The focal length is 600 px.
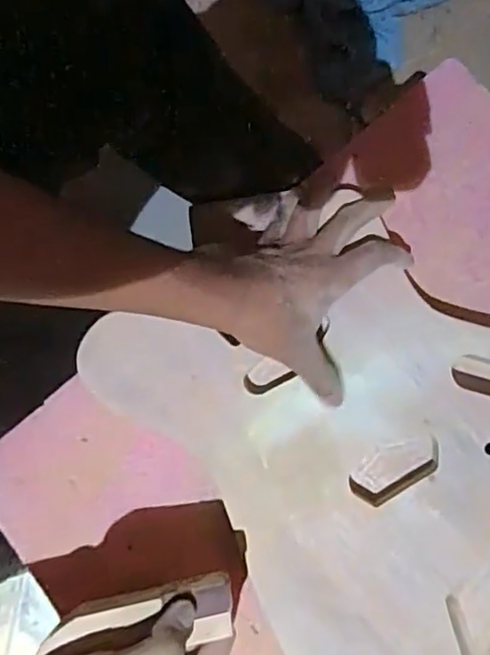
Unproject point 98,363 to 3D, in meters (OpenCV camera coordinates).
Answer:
(-0.110, 0.025, 0.481)

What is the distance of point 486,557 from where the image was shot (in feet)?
1.491

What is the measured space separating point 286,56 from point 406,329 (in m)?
0.706

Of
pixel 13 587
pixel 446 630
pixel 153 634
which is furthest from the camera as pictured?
pixel 13 587

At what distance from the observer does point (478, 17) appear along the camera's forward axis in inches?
37.34

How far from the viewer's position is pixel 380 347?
18.09 inches

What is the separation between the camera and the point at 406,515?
453 millimetres

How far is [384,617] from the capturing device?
45.4cm

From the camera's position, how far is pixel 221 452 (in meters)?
0.470

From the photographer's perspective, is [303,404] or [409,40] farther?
[409,40]

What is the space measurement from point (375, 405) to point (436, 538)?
0.104 metres

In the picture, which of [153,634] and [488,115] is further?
[488,115]

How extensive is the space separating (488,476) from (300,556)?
151 mm

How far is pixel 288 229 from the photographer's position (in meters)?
0.457

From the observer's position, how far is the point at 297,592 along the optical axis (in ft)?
1.511

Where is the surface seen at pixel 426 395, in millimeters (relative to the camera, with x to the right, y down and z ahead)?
(139, 51, 455)

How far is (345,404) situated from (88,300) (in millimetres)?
210

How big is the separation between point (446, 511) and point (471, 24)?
861 mm

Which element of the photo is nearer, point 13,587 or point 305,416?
point 305,416

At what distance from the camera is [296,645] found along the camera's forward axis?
461 millimetres

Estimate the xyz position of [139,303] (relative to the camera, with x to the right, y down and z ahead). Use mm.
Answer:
(-61, -16, 364)

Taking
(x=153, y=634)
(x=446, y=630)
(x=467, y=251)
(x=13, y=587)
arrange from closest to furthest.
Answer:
(x=153, y=634)
(x=446, y=630)
(x=467, y=251)
(x=13, y=587)

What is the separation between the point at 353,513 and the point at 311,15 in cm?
83.0
